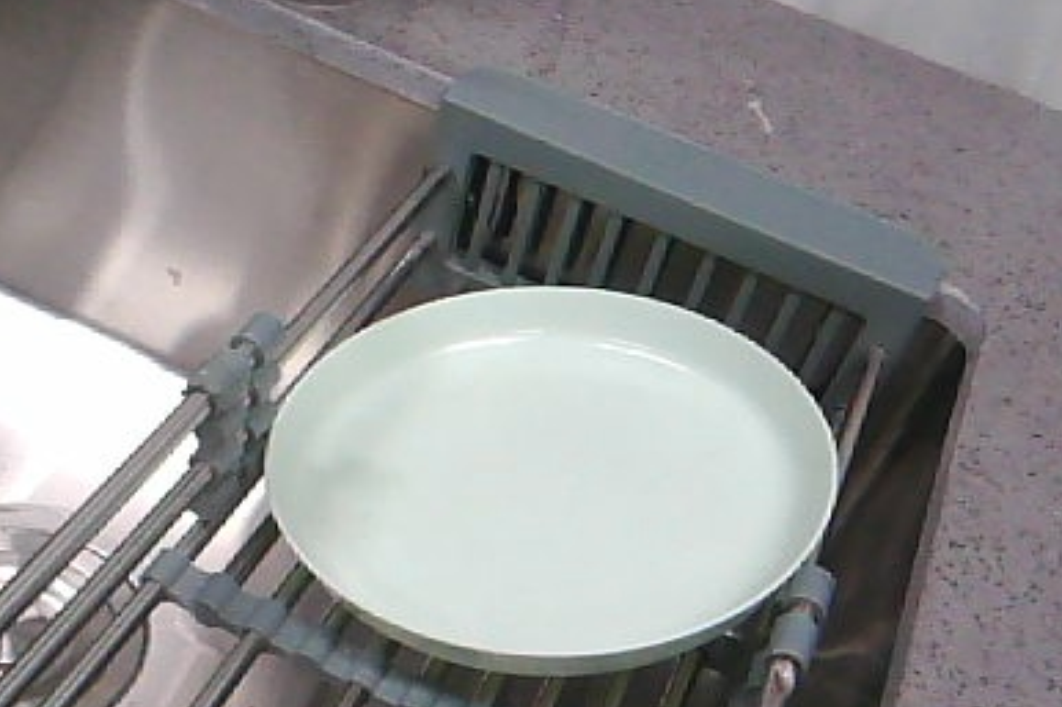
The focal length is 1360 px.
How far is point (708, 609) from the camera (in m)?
0.399
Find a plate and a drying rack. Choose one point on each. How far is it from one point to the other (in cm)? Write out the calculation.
Plate: at (562, 482), depth ≈ 45.4 cm
Drying rack: at (548, 188), depth ≈ 51.2 cm
Offset in the image plane ≈ 11.0 cm
Depth offset = 51.2 − 45.4 = 5.8 cm
Straight-line distance = √(offset in the image plane² + depth offset²) = √(11.0² + 5.8²) = 12.4 cm
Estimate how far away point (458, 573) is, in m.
0.421
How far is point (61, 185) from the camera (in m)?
0.620
